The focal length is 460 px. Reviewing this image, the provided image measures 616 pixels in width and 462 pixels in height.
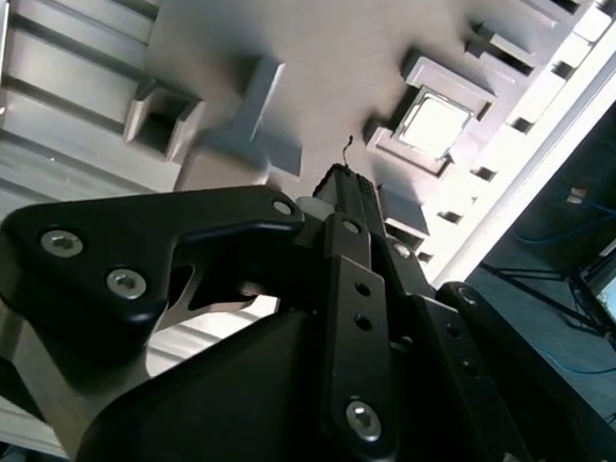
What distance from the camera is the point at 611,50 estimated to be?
27.3 cm

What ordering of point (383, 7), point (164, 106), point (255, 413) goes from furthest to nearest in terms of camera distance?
point (164, 106) > point (383, 7) > point (255, 413)

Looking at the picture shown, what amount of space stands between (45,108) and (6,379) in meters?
0.268

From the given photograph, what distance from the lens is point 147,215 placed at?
91 mm

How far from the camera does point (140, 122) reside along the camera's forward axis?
0.267 m

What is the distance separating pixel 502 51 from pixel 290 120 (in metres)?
0.131

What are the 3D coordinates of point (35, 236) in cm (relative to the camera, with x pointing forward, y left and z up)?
(7.4, 4.4, -0.1)

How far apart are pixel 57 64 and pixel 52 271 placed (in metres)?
0.269

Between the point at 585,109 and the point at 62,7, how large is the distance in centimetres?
33.1

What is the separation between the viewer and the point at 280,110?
291 millimetres

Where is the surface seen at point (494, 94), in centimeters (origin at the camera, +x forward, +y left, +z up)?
(28.2, -11.6, 8.5)

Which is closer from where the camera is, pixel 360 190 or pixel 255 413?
pixel 255 413

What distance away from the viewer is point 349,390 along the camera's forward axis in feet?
0.223

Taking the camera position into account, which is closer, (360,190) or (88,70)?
(360,190)

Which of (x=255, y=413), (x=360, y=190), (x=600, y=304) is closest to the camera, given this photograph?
(x=255, y=413)

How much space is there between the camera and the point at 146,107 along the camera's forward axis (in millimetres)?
268

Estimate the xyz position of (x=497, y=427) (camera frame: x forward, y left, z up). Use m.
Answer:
(0.072, -0.030, -0.031)

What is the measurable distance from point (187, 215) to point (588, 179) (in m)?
1.423

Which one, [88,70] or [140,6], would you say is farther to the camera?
[88,70]

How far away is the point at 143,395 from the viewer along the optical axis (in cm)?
6.2

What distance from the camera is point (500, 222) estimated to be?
1.119ft

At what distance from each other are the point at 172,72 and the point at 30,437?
452 millimetres

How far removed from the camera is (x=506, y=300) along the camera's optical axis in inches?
59.11
